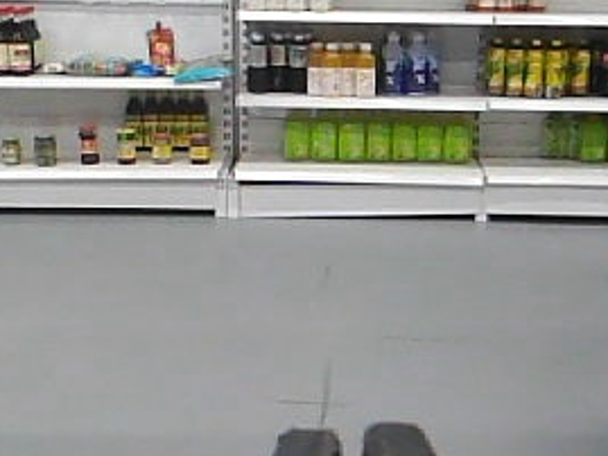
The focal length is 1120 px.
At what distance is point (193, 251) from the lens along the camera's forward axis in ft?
11.683

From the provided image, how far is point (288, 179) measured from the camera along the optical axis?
392.4cm

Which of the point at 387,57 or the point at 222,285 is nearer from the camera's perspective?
the point at 222,285

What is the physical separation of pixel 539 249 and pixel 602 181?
0.446 meters

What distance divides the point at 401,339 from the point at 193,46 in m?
1.780

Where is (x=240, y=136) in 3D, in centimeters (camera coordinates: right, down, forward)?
(-23.8, -34.0, 415.6)

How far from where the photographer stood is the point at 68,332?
9.405ft

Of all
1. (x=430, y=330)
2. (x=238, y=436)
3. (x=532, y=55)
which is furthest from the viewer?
(x=532, y=55)

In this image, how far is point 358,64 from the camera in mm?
3892

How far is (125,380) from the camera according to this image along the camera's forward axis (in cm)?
258.2

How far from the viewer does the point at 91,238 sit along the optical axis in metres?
3.692

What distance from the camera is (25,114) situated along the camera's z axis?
4210 millimetres

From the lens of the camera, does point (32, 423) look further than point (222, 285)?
No

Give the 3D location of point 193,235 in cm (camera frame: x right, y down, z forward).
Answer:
(-37.0, 2.6, 372.5)

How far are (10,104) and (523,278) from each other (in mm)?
2052

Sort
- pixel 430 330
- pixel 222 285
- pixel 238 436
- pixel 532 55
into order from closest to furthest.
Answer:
pixel 238 436 < pixel 430 330 < pixel 222 285 < pixel 532 55

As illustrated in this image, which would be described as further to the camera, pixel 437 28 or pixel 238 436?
pixel 437 28

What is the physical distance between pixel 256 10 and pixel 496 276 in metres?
1.263

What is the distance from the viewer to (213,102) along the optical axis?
4153mm

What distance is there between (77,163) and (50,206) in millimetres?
188

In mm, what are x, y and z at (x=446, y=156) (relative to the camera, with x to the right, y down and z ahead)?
(515, -260, 4057)

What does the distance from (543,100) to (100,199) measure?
5.229 ft

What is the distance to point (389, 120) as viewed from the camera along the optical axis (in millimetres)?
4027
